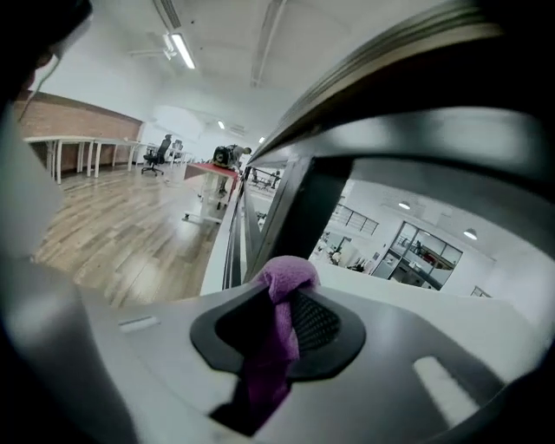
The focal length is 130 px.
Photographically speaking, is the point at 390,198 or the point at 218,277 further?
the point at 390,198

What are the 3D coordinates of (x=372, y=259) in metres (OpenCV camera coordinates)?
(5.188, 2.293, 6.296)

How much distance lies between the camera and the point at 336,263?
779.5cm

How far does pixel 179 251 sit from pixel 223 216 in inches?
42.35

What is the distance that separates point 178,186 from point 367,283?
4029mm

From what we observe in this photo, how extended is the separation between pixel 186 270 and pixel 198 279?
14.0 cm

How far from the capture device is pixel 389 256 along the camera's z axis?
226.21 inches

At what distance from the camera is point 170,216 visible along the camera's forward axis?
1.485 m

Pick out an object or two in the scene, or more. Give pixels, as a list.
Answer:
- cloth (280, 311)
- handrail (408, 78)

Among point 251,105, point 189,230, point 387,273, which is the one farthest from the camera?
point 387,273

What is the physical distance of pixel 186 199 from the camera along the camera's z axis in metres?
2.215

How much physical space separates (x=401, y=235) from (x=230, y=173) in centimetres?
829.2

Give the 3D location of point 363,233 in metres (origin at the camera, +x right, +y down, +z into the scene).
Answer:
(4.559, 0.797, 6.415)

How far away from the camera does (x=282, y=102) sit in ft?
10.490

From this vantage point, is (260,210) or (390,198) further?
(390,198)

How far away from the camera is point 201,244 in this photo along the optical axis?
128.4cm

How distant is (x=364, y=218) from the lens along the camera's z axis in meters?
6.154

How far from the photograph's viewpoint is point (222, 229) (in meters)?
1.536
